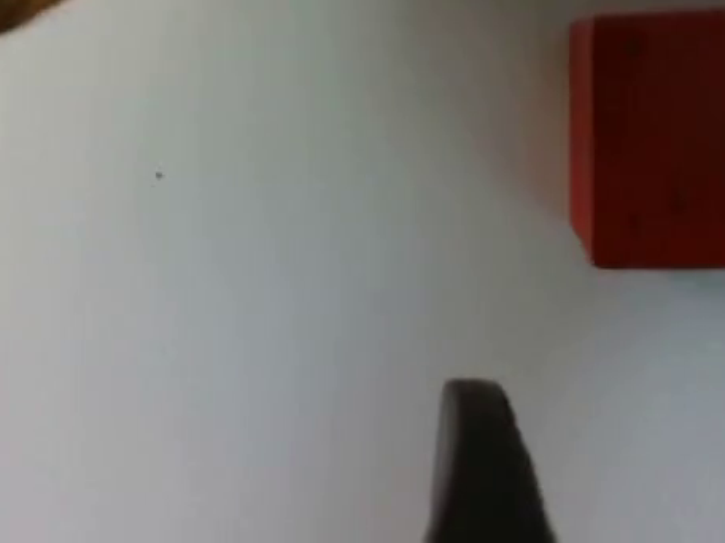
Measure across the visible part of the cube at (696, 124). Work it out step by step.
Real size ~ 4.7 cm
Endpoints: (696, 10), (696, 267)
Size in pixels = 267 - 10 = 257 px
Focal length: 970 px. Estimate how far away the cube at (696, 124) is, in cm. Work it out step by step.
Depth = focal length * real size / size in pixels = 970 * 4.7 / 257 = 17.7 cm
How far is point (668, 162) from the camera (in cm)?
17.8
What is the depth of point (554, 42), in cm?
22.6
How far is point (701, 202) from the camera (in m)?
0.177
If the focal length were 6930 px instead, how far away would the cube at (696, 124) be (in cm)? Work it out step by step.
Depth = focal length * real size / size in pixels = 6930 * 4.7 / 257 = 126.7 cm
